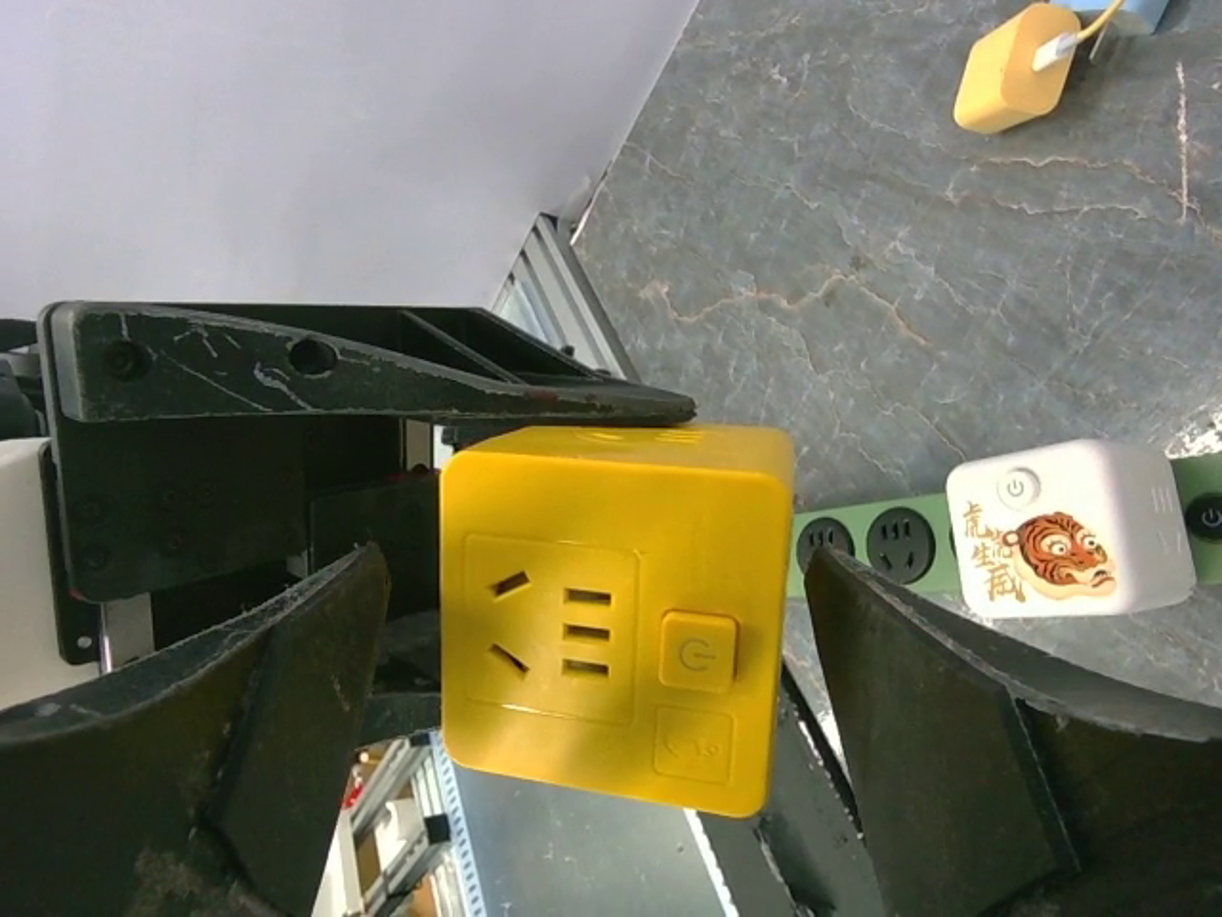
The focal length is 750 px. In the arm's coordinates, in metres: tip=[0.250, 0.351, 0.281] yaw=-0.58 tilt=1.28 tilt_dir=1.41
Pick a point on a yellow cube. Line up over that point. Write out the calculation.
Yellow cube: at (617, 558)
Going straight down, the gripper lands at: (597, 564)
Gap right in the picture ≈ 0.024 m
Gap up in the picture ≈ -0.001 m
Picture right, in the arm's axes = (cos(yaw), sin(yaw)) = (cos(-0.58), sin(-0.58)) = (0.836, -0.548)
Picture up, in the arm's axes = (-sin(yaw), cos(yaw)) = (0.548, 0.836)
Move = gap right × picture right + gap up × picture up = 0.024 × (0.836, -0.548) + (-0.001) × (0.548, 0.836) = (0.020, -0.014) m
New position = tip + move = (0.250, 0.351) + (0.020, -0.014) = (0.270, 0.337) m
Length of the move = √(0.020² + (-0.014)²) = 0.024 m
Lined up before the move (within 0.02 m)? 0.024 ≥ 0.02, so no
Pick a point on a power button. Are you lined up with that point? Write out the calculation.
Power button: at (1020, 486)
Going straight down, the gripper lands at: (597, 564)
Gap right in the picture ≈ 0.003 m
Gap up in the picture ≈ 0.032 m
Picture right, in the arm's axes = (cos(yaw), sin(yaw)) = (cos(-0.58), sin(-0.58)) = (0.836, -0.548)
Picture up, in the arm's axes = (-sin(yaw), cos(yaw)) = (0.548, 0.836)
Move = gap right × picture right + gap up × picture up = 0.003 × (0.836, -0.548) + 0.032 × (0.548, 0.836) = (0.020, 0.025) m
New position = tip + move = (0.250, 0.351) + (0.020, 0.025) = (0.270, 0.376) m
Length of the move = √(0.020² + 0.025²) = 0.032 m
Lined up (within 0.02 m)? 0.032 ≥ 0.02, so no
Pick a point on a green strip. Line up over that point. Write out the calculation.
Green strip: at (1198, 476)
Going straight down, the gripper lands at: (597, 564)
Gap right in the picture ≈ 0.036 m
Gap up in the picture ≈ 0.036 m
Picture right, in the arm's axes = (cos(yaw), sin(yaw)) = (cos(-0.58), sin(-0.58)) = (0.836, -0.548)
Picture up, in the arm's axes = (-sin(yaw), cos(yaw)) = (0.548, 0.836)
Move = gap right × picture right + gap up × picture up = 0.036 × (0.836, -0.548) + 0.036 × (0.548, 0.836) = (0.050, 0.010) m
New position = tip + move = (0.250, 0.351) + (0.050, 0.010) = (0.300, 0.361) m
Length of the move = √(0.050² + 0.010²) = 0.051 m
Lined up before the move (within 0.02 m)? 0.051 ≥ 0.02, so no
